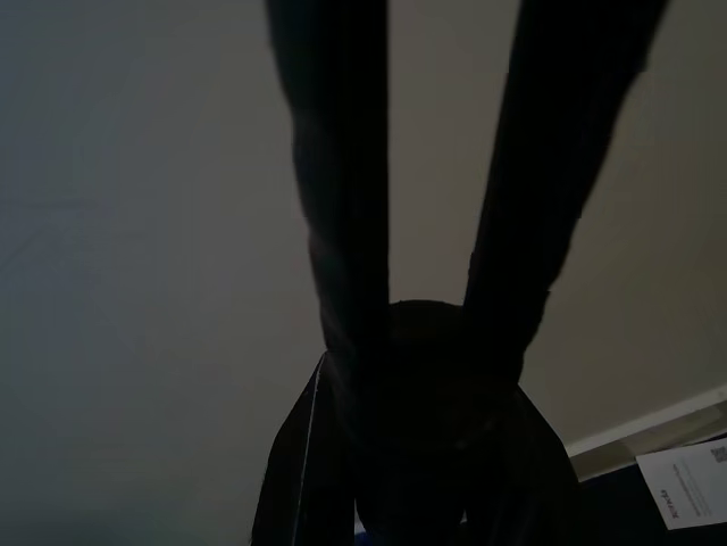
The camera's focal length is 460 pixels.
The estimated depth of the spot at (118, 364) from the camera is 362 millimeters.
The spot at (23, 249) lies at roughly 297 millimeters from the camera.
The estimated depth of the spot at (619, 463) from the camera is 510 millimeters.
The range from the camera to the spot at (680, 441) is 489 millimeters.
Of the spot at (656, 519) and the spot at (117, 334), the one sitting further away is the spot at (656, 519).
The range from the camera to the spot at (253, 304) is 335 millimeters.
